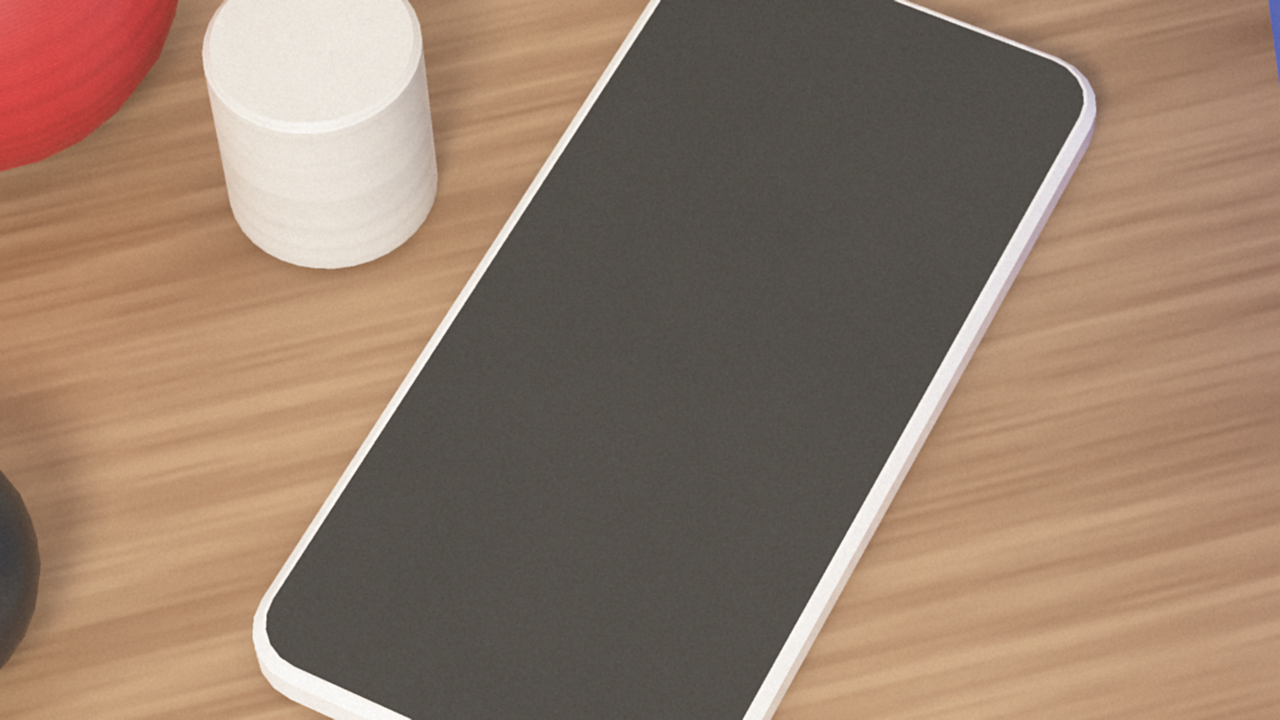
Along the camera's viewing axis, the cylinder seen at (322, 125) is 56.7 cm out.
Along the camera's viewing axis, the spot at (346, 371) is 58.7 cm out.
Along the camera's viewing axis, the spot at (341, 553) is 55.9 cm out.
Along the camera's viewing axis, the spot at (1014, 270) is 58.9 cm out.
